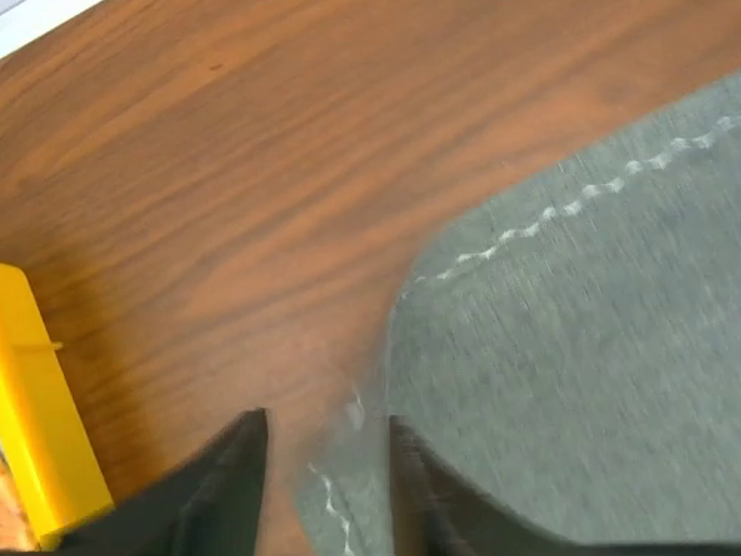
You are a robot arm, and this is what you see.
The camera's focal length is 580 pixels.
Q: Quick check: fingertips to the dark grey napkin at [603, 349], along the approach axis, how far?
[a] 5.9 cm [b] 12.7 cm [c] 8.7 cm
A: c
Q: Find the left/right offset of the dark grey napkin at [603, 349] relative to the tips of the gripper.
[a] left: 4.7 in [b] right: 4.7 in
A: b
